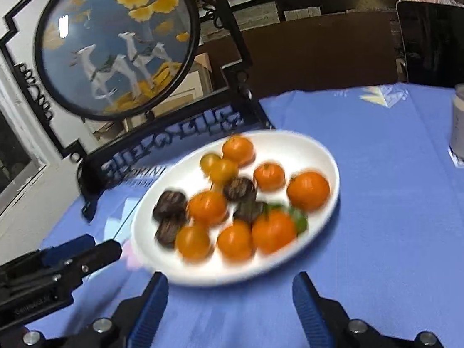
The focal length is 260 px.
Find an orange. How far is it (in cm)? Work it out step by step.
Location: (308, 191)
Endpoints: (289, 200), (328, 182)
Span in pixels = √((328 - 289)² + (200 - 182)²) = 43 px
Physical span ≈ 4.3 cm
Depth = focal length × physical span / span in pixels = 260 × 4.3 / 43 = 26.0 cm
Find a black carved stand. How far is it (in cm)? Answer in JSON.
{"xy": [230, 108], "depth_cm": 44.1}
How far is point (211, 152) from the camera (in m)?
0.36
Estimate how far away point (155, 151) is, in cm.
47.3
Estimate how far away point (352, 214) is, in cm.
24.7
